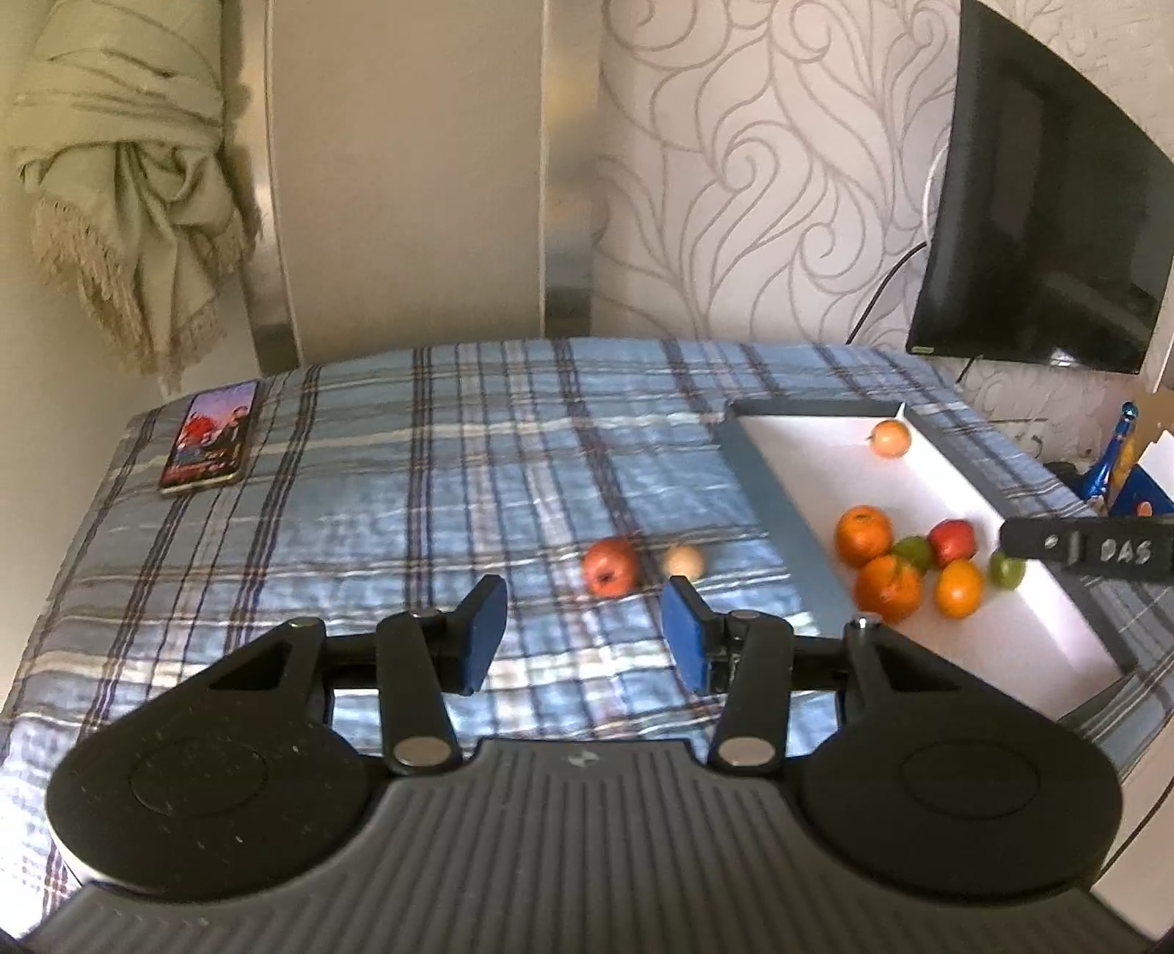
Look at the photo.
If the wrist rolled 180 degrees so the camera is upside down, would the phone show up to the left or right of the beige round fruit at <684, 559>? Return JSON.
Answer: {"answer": "right"}
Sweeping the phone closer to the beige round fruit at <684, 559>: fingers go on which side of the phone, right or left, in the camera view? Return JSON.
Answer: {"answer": "left"}
